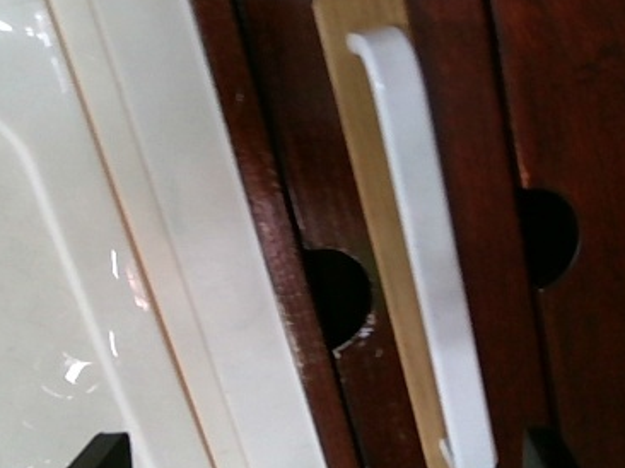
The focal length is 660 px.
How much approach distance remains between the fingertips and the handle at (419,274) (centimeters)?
4.8 centimeters
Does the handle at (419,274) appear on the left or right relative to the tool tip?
Right
